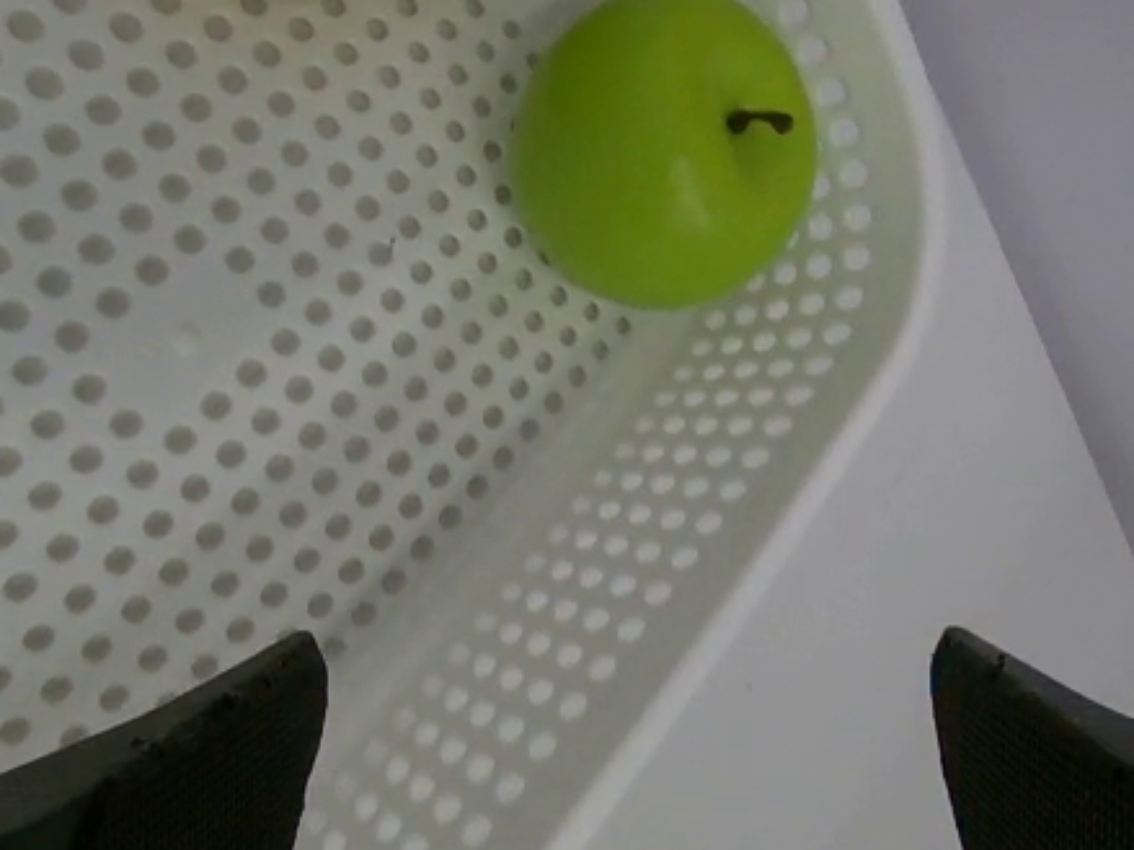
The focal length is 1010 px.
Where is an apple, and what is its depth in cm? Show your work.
Location: (665, 138)
Opposite edges: (552, 263), (777, 38)
Apparent span = sqrt((777 - 552)^2 + (263 - 38)^2) = 318 px
Physical span ≈ 8.1 cm
Depth = focal length * physical span / apparent span = 1010 * 8.1 / 318 = 25.7 cm
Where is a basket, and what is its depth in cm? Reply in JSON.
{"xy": [200, 360], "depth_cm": 23.9}
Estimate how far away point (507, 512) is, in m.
0.294
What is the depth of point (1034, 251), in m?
0.407
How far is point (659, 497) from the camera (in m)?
0.281
